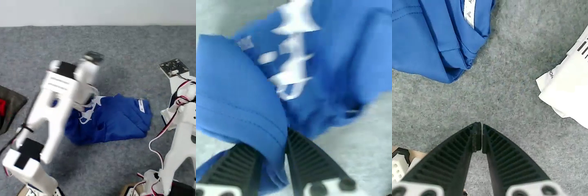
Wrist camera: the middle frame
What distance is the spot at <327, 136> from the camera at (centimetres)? 22.6
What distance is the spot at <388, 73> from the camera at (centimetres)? 18.0
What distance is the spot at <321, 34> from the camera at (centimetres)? 16.3
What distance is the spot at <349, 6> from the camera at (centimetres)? 16.5
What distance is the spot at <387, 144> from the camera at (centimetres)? 23.5
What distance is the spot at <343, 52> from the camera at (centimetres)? 17.0
